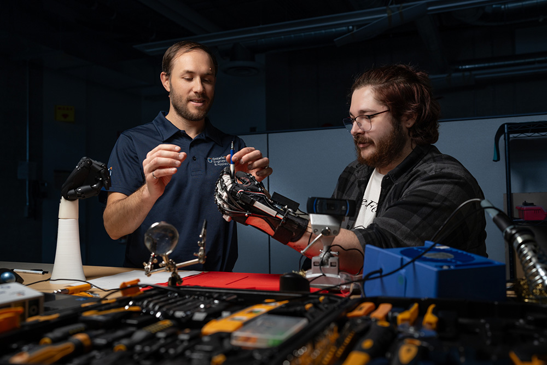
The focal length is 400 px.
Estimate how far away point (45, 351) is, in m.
0.49
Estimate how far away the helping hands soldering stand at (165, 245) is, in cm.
94.3
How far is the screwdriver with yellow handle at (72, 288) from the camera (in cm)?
101.3
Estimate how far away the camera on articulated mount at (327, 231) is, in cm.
95.5
